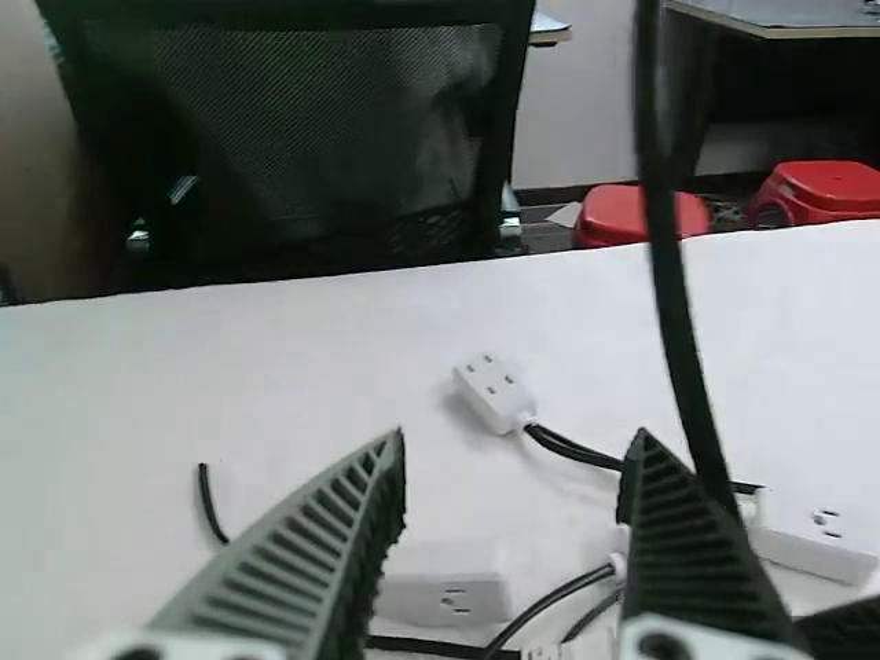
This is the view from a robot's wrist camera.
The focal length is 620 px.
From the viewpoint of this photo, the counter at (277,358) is 40.2 cm away.
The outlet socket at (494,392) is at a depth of 34.1 cm.
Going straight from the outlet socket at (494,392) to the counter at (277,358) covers 14.9 cm.
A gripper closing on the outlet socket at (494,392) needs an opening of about 3.1 cm.
